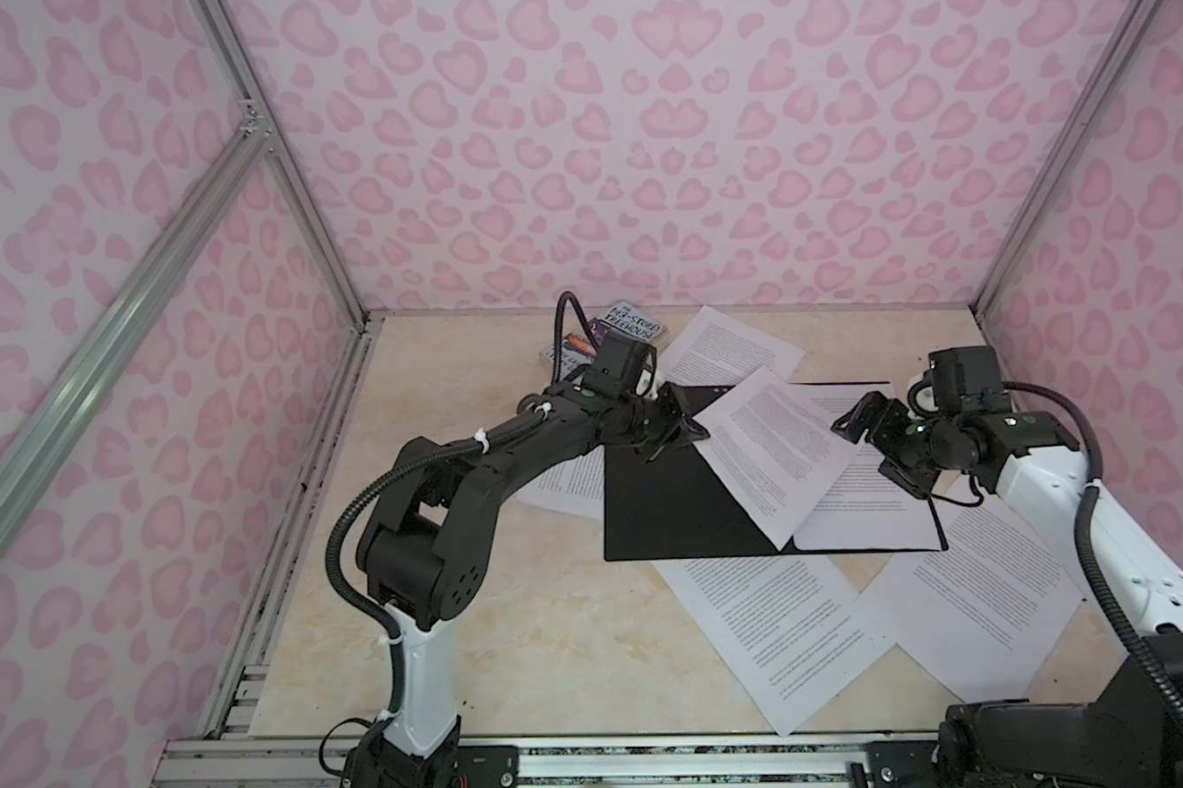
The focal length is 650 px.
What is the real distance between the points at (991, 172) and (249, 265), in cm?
115.6
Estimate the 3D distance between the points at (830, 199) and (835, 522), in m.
0.526
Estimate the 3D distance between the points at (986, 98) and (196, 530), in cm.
123.9
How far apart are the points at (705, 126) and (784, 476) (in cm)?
54.0
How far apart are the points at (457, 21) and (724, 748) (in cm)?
98.7
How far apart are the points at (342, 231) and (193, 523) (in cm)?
52.6
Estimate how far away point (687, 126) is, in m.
0.996
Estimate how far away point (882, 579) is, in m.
0.903
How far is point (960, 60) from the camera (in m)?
0.922
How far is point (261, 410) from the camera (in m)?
0.985
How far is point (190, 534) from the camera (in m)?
0.831
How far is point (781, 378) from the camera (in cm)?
113.5
